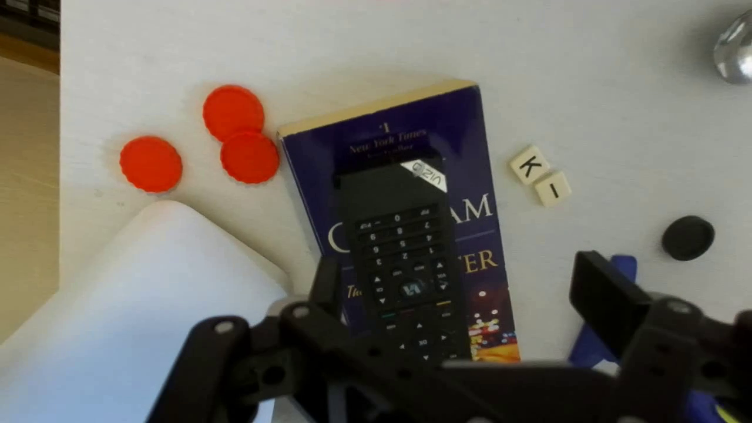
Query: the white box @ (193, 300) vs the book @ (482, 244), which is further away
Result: the book
